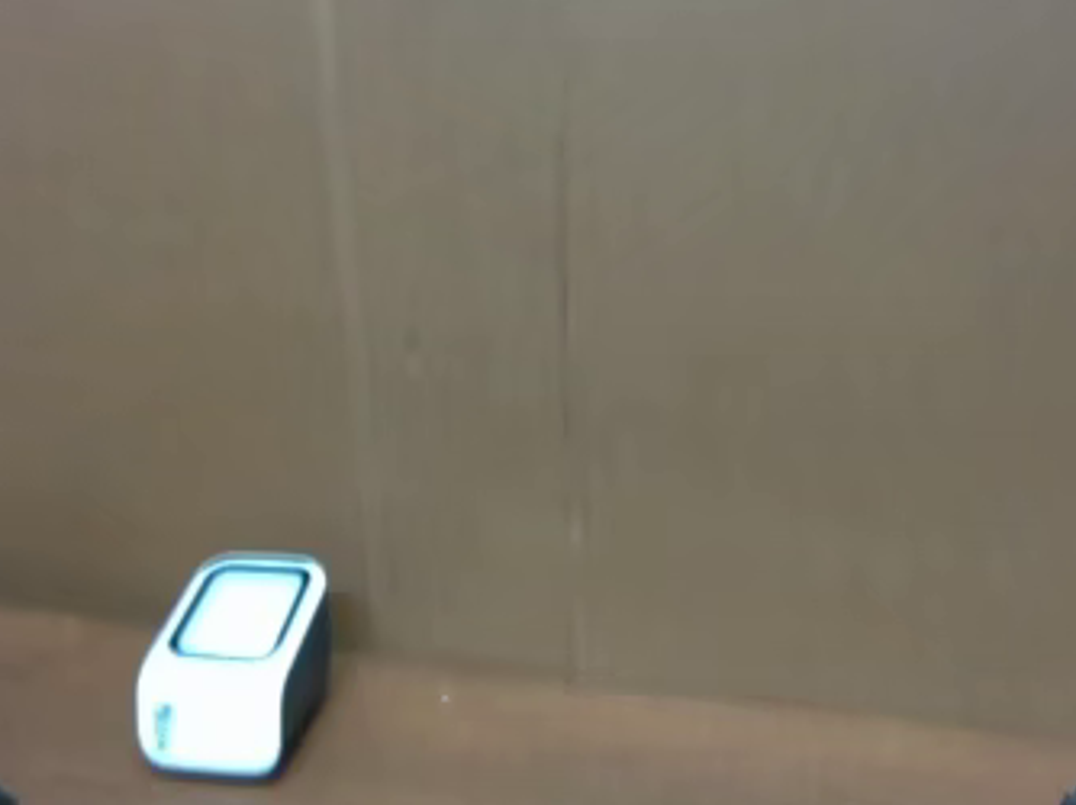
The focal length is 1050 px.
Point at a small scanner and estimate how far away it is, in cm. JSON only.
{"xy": [230, 687], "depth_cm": 60.0}
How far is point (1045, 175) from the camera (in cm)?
52.1
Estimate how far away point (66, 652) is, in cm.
76.0
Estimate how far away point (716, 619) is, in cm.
66.1
